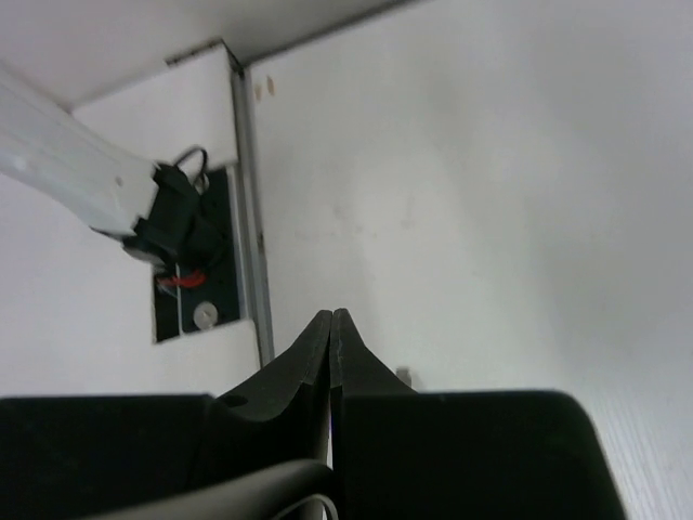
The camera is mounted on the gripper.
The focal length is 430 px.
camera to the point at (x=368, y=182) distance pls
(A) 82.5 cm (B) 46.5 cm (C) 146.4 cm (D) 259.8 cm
B
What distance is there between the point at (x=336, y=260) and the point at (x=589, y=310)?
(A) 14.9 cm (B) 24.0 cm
B
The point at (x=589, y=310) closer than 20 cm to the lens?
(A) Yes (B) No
B
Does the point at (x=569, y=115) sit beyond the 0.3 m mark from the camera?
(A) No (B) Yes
B
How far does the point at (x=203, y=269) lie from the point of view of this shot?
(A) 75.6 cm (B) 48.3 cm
B
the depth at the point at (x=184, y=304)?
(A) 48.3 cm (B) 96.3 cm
A
